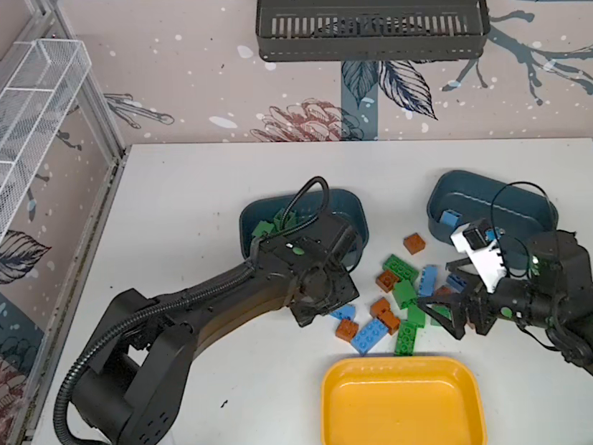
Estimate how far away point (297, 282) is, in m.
0.639
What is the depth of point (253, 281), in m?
0.586
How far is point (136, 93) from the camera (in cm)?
119.0
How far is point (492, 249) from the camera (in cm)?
69.2
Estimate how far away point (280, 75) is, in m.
1.160
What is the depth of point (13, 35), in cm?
93.8
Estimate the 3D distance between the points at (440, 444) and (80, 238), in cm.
84.8
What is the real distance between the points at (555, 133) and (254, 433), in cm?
95.9
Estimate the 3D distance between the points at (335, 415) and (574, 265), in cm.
46.1
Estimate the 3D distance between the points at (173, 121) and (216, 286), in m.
0.792
